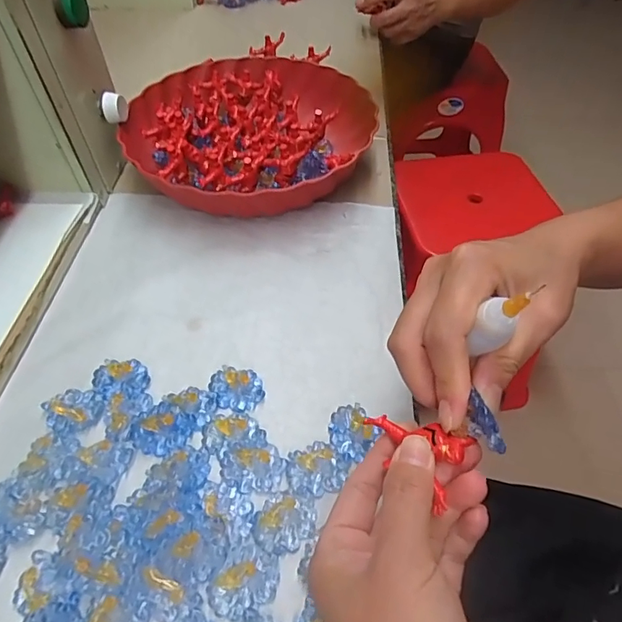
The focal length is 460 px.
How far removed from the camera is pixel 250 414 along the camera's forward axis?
0.302 metres

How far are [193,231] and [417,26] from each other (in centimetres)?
49.6

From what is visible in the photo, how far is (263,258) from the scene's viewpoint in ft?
1.281

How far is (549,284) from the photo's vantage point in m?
0.209

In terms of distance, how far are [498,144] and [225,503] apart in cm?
118.2

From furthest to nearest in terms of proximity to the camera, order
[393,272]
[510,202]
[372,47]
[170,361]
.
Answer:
[510,202], [372,47], [393,272], [170,361]

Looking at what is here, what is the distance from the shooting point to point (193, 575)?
0.781ft

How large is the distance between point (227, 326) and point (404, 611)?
0.234m

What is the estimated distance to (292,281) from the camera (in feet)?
1.238

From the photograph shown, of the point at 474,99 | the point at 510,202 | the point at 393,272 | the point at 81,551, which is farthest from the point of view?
the point at 474,99

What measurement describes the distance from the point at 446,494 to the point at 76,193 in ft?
1.275

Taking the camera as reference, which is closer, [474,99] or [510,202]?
[510,202]

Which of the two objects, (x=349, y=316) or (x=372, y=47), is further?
(x=372, y=47)

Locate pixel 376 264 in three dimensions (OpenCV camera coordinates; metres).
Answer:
(0.054, -0.038, 0.383)

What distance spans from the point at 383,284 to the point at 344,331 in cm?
5.6

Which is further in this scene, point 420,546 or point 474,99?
point 474,99

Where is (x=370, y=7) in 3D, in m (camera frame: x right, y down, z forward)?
(0.082, -0.421, 0.644)

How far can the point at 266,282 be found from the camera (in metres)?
0.377

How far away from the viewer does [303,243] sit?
401 mm

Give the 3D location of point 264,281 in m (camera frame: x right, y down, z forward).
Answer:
(-0.038, -0.024, 0.377)

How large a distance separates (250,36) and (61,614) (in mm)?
803

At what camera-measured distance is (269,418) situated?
0.302m

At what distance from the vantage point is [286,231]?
0.412m
